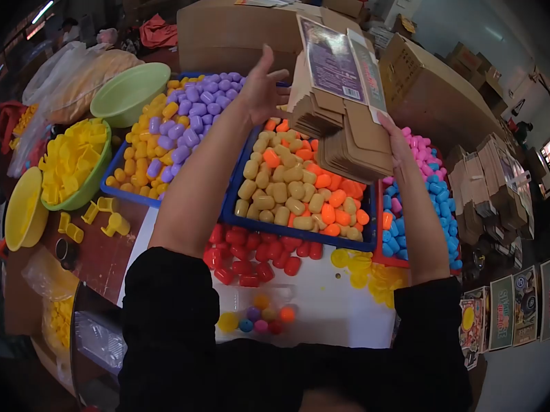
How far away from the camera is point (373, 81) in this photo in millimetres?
334

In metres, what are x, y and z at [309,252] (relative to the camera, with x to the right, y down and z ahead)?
(0.084, 0.113, 0.505)

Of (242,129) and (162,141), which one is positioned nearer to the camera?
(242,129)

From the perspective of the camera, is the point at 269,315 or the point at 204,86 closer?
the point at 269,315

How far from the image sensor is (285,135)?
623mm

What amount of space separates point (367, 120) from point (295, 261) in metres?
0.343

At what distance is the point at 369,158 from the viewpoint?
1.018ft

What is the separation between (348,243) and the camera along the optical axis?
0.470m

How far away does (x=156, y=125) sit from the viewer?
1.520ft

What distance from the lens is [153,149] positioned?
0.489 meters

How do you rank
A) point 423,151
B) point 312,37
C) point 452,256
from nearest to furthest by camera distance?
point 312,37 < point 452,256 < point 423,151

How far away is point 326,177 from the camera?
515 mm

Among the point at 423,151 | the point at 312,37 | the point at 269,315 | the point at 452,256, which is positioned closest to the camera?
the point at 312,37

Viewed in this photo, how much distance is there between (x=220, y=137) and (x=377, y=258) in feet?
1.492

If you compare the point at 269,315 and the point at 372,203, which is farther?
the point at 372,203

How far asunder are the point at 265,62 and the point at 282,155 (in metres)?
0.292

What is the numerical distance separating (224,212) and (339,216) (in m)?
0.261

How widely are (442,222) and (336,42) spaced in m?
0.562

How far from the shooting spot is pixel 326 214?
476 mm

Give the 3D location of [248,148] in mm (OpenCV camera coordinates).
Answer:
(-71, -150, 538)

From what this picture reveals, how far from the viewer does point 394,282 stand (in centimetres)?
48.3

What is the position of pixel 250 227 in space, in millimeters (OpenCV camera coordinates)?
(-55, 49, 473)

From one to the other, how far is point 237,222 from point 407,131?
0.699m
